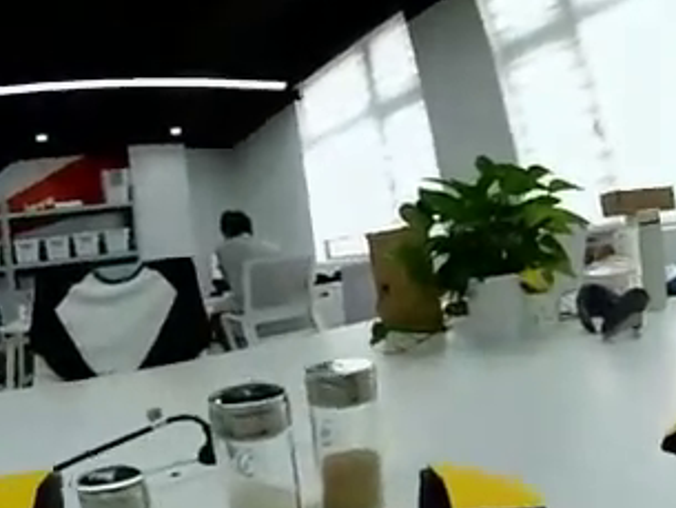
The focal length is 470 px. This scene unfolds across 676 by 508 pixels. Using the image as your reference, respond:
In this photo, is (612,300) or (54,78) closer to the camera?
(612,300)

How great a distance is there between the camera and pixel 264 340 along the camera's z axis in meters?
2.601

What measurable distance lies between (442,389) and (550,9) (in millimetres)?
2442

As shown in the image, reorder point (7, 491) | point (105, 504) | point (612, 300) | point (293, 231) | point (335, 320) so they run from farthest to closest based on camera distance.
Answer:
point (293, 231)
point (335, 320)
point (612, 300)
point (105, 504)
point (7, 491)

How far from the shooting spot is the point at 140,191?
188.44 inches

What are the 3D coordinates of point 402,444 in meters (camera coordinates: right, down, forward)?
(0.074, 0.199, 0.465)

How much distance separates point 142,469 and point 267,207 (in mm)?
4860

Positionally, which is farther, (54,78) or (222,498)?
(54,78)

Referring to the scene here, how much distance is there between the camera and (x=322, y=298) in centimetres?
318.6

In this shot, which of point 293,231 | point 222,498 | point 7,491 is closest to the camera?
point 7,491

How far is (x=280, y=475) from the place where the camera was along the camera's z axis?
11.04 inches

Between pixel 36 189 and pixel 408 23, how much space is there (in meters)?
4.059

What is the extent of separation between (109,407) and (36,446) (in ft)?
0.632

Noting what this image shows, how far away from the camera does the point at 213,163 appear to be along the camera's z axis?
5.348 m

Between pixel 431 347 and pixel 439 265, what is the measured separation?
166 millimetres

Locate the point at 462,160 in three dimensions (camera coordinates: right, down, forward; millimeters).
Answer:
(807, -588, 2883)

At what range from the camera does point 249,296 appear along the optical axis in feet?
8.372

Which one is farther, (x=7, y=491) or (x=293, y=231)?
(x=293, y=231)

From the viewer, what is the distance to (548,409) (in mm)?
495

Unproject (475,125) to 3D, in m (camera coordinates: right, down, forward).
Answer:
(0.876, -0.788, 2.753)

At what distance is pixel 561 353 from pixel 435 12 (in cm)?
280.5

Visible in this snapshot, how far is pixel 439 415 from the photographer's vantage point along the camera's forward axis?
539 mm

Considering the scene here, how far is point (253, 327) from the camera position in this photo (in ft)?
8.441
